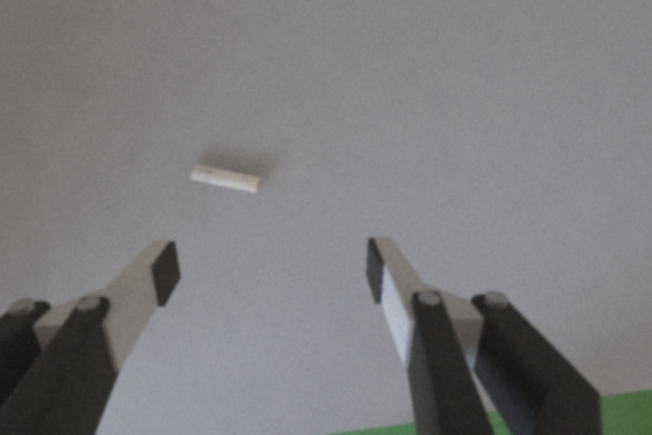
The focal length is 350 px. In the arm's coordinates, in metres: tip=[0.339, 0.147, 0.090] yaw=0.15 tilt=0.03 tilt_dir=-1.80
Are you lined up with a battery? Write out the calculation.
Battery: at (225, 178)
Spot straight below the gripper: (288, 155)
Error right in the image ≈ -0.041 m
Error up in the image ≈ -0.012 m
Image right, in the arm's axes = (cos(yaw), sin(yaw)) = (cos(0.15), sin(0.15)) = (0.989, 0.149)
Image up, in the arm's axes = (-sin(yaw), cos(yaw)) = (-0.149, 0.989)
Move = error right × image right + error up × image up = -0.041 × (0.989, 0.149) + (-0.012) × (-0.149, 0.989) = (-0.039, -0.018) m
Target = tip + move = (0.339, 0.147) + (-0.039, -0.018) = (0.300, 0.129) m
Length of the move = √((-0.039)² + (-0.018)²) = 0.043 m
Lined up (within 0.02 m)? 0.043 ≥ 0.02, so no
